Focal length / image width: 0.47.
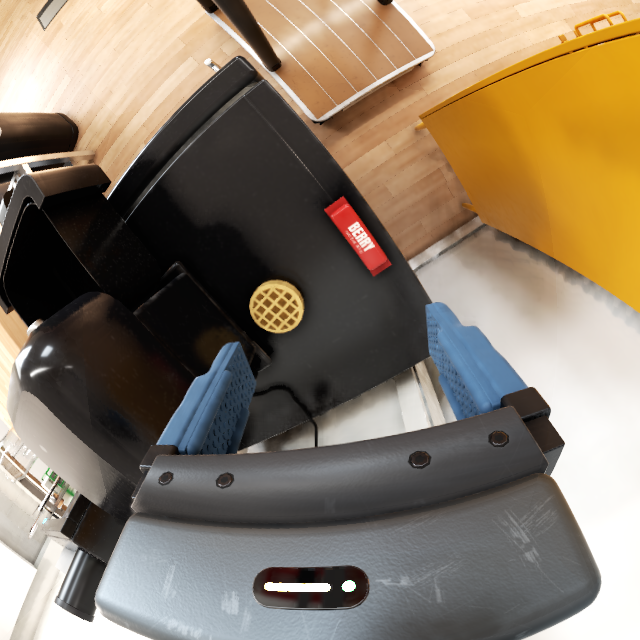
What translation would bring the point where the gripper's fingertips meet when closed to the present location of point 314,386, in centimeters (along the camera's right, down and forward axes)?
(-1.8, 10.9, 39.7)

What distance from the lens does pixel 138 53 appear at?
828 mm

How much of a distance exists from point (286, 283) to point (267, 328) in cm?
8.0

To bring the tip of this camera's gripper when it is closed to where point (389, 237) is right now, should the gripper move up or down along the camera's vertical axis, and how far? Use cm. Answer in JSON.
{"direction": "up", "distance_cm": 13.2}

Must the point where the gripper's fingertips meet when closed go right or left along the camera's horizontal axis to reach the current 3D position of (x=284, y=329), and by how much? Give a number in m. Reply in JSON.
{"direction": "left", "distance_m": 0.064}

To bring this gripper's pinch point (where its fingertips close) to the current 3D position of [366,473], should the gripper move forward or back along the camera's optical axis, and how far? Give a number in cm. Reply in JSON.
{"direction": "back", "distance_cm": 9.8}

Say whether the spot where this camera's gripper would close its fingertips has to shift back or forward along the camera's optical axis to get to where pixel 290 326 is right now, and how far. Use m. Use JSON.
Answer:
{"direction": "forward", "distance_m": 0.316}

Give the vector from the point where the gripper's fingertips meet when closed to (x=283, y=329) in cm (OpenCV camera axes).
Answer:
(-6.5, 0.1, 31.9)

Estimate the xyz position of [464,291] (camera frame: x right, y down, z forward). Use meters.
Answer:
(0.452, -0.089, 0.868)

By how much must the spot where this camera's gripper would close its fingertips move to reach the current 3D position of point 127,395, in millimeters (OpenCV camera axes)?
(-192, 58, 89)

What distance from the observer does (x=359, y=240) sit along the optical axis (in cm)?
40.1

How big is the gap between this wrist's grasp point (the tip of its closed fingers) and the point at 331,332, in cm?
34.0

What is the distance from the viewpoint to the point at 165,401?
0.278 m

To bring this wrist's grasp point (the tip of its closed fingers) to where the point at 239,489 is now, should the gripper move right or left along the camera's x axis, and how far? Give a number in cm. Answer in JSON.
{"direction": "left", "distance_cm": 2.6}

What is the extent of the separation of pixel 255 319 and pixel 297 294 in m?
0.080

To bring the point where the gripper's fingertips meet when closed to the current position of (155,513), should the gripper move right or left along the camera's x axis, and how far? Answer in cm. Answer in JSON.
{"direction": "left", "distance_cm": 4.6}

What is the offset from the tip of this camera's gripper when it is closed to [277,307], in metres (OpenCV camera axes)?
(-0.073, -0.033, 0.305)

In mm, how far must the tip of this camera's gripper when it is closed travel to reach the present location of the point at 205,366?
263

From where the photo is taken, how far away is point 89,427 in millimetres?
205

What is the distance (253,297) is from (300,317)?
0.078 m
